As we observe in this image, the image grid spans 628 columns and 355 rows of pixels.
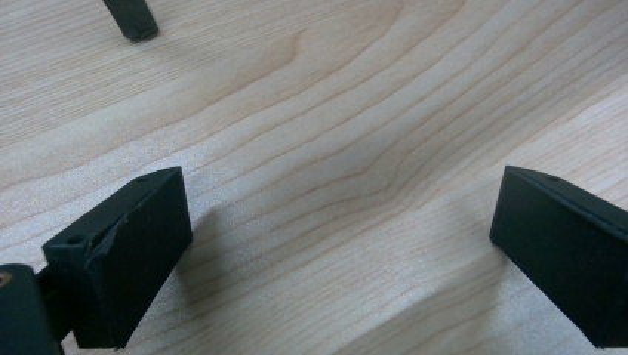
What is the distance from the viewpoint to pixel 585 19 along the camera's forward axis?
0.156 m

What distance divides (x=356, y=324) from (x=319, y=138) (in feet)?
0.224

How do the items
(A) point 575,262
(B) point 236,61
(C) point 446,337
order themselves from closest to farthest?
1. (A) point 575,262
2. (C) point 446,337
3. (B) point 236,61

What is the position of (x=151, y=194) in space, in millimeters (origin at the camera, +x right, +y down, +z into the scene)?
(-35, 4, 70)

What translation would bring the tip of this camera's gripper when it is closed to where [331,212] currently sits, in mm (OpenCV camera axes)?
(-4, 5, 2)

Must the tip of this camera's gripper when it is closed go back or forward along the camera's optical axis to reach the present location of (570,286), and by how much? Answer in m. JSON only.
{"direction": "back", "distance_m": 0.040}

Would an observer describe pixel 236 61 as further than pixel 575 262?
Yes

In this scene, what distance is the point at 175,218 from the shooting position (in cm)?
8.0

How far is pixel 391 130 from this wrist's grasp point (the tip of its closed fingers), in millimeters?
37

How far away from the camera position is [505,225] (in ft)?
0.309

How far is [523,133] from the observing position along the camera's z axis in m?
0.126

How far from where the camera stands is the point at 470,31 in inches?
5.93

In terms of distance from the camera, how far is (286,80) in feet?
0.449

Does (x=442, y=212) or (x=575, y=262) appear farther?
(x=442, y=212)

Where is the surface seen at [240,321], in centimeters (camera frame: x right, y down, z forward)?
(-2.3, 4.5, 10.1)

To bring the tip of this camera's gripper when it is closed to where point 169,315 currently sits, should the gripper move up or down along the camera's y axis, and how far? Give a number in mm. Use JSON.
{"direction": "down", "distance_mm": 36}

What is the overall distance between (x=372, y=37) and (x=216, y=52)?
7.1 cm

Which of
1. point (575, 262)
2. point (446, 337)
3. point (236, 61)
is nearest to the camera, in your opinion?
point (575, 262)

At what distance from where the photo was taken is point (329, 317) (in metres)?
0.102

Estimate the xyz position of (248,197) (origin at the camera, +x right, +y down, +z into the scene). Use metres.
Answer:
(-0.024, 0.007, 0.117)

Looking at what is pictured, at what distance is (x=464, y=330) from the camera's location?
10.1 centimetres

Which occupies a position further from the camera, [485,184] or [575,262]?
[485,184]

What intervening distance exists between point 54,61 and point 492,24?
7.90 inches

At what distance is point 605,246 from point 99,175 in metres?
0.149

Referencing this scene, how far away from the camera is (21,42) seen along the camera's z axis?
5.61 inches

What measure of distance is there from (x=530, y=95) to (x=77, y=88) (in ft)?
0.629

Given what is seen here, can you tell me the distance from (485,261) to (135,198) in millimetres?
94
